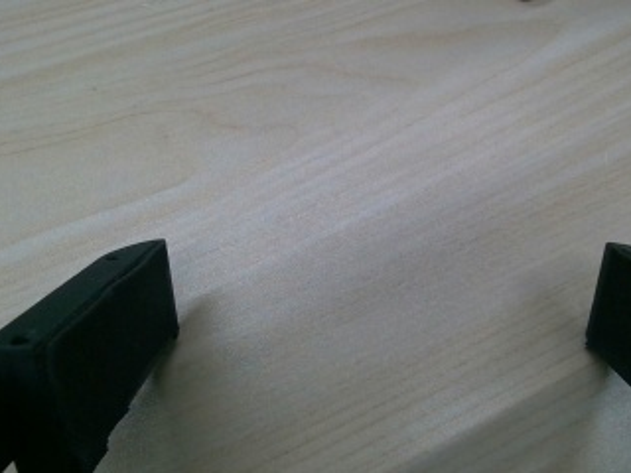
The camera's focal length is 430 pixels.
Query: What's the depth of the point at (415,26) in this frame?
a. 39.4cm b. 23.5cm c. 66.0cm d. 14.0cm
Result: d. 14.0cm
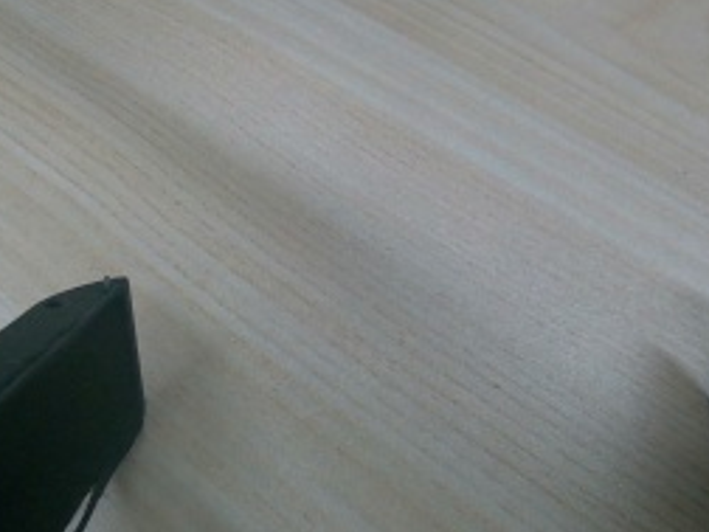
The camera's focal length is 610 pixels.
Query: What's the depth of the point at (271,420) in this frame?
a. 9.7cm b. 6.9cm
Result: a. 9.7cm
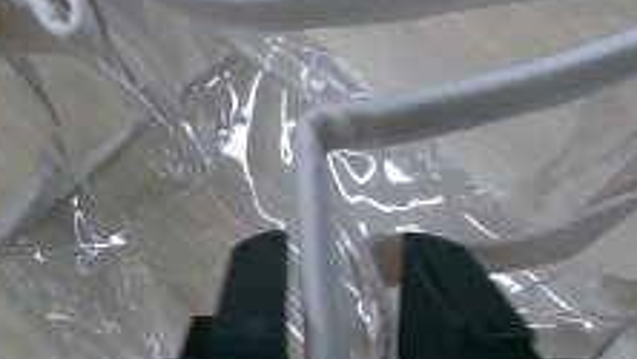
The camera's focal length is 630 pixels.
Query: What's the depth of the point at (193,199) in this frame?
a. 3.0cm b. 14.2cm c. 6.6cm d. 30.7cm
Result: d. 30.7cm
